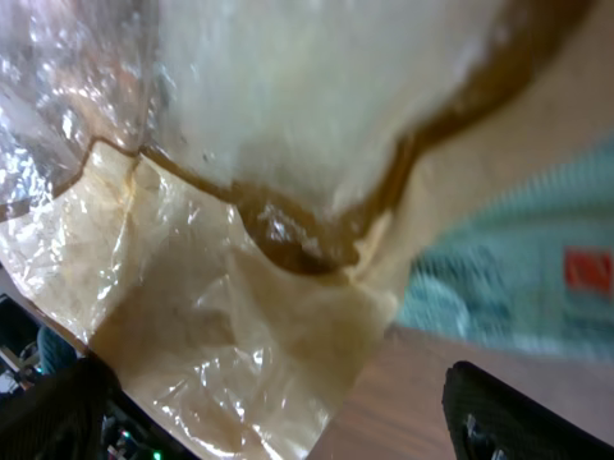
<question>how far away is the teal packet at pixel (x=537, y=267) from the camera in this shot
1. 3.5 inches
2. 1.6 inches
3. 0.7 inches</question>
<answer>1</answer>
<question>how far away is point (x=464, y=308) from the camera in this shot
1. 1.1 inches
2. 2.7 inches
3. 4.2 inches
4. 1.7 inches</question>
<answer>3</answer>
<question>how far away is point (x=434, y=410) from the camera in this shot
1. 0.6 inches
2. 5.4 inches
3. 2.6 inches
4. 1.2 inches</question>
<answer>2</answer>
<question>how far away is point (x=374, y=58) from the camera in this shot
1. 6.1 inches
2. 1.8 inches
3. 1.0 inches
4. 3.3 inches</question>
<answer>4</answer>
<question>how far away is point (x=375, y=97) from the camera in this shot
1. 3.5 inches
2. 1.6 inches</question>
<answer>1</answer>
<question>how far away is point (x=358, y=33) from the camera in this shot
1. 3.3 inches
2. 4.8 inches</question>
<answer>1</answer>
